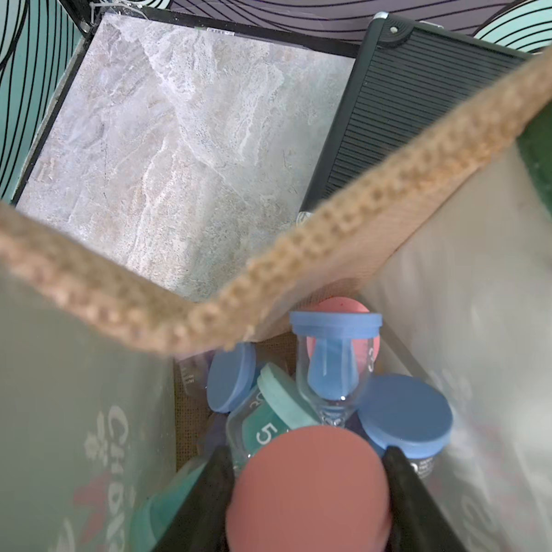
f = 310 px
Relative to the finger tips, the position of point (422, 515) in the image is lower.
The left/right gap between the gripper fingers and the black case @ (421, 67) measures 98 millimetres right.
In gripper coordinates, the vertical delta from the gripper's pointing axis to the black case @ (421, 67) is 121 millimetres up.
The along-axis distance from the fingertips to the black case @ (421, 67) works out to 242 millimetres.
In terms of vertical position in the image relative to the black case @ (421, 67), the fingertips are further down.
